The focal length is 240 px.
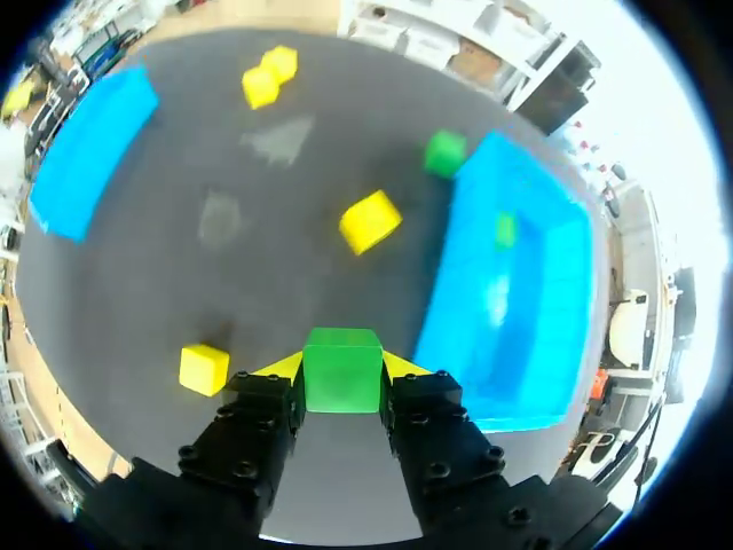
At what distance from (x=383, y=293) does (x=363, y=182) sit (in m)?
0.10

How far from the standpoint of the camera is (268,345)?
179 millimetres

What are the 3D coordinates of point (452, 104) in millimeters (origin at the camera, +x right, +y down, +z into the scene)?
(134, -214, 246)

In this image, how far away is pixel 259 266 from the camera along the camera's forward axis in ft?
0.62

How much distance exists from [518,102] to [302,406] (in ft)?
5.55

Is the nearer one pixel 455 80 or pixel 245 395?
pixel 245 395

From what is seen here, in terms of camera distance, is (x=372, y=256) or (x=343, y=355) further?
(x=372, y=256)

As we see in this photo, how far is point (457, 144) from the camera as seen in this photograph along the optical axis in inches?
7.77

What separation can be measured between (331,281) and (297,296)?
0.098ft

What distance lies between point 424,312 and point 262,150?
21.1 centimetres

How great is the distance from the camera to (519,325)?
0.667 ft

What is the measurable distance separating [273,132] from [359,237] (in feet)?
0.48

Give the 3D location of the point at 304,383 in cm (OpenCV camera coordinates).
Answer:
(-2.1, 5.2, 9.8)

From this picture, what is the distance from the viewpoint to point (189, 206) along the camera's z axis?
187 millimetres

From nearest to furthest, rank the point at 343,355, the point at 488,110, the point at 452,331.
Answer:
the point at 343,355 → the point at 452,331 → the point at 488,110

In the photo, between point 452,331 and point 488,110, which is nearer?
point 452,331

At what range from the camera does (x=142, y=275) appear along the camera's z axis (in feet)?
0.56

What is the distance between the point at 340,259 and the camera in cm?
19.7

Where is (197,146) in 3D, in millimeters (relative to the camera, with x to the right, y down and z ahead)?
(-164, -130, 197)

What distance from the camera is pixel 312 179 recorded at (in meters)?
0.20

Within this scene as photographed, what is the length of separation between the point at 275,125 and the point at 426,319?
0.24m

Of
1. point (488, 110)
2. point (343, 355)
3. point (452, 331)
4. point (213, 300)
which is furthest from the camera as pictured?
point (488, 110)

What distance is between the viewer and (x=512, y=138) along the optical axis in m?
0.25
